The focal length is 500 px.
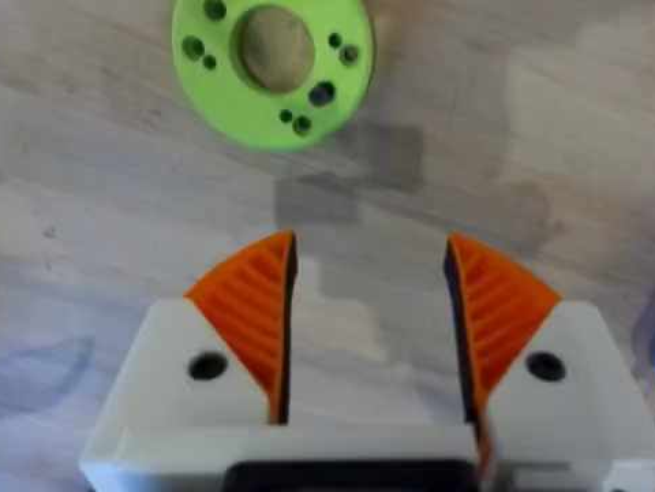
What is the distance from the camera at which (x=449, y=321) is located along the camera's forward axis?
295 mm

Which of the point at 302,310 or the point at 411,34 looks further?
the point at 302,310

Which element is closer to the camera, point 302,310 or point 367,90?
point 367,90

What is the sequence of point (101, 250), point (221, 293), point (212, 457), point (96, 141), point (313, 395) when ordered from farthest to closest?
point (313, 395), point (101, 250), point (96, 141), point (221, 293), point (212, 457)

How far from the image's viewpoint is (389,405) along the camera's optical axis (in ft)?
1.055

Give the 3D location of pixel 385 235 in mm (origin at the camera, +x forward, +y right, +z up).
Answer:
(275, 32, 6)

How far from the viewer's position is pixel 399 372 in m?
0.311

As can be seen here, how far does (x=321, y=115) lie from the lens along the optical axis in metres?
0.232

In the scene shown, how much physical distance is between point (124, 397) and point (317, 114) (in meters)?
0.160

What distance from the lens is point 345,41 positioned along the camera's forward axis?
0.218 metres

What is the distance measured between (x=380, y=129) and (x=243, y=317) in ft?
0.500

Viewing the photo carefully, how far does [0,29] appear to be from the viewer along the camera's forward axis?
24.5cm

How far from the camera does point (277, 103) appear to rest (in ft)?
0.763

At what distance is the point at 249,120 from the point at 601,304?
225mm

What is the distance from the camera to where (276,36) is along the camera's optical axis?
23.7cm

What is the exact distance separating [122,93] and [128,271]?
3.91 inches

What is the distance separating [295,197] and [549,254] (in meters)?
0.146

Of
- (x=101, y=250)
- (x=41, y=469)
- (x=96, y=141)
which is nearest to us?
(x=96, y=141)

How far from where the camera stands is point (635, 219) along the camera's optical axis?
0.263 metres

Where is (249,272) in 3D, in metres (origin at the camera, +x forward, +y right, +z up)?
(0.147, -0.023, -0.008)

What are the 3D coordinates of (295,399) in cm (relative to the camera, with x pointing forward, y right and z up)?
(32.4, -2.0, -9.9)

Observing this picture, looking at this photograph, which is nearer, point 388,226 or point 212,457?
point 212,457

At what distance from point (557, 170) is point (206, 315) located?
0.671 feet
